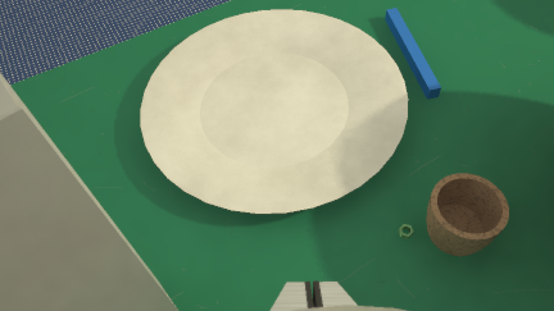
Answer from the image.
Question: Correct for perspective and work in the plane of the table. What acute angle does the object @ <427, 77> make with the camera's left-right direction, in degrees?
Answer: 78

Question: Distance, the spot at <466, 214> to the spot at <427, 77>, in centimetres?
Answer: 13.8

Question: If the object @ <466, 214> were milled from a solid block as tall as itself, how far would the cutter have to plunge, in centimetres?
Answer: 3.3

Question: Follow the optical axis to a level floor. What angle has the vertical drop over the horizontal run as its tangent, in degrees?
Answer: 55

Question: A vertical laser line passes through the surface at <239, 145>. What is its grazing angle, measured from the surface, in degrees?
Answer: 90

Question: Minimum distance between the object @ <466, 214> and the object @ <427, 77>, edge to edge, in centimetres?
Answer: 10.7

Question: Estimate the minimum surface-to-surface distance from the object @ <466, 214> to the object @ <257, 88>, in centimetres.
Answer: 4.5

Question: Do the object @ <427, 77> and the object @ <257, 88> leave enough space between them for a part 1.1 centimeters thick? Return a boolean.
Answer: true

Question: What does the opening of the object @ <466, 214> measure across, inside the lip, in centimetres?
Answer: 4.3

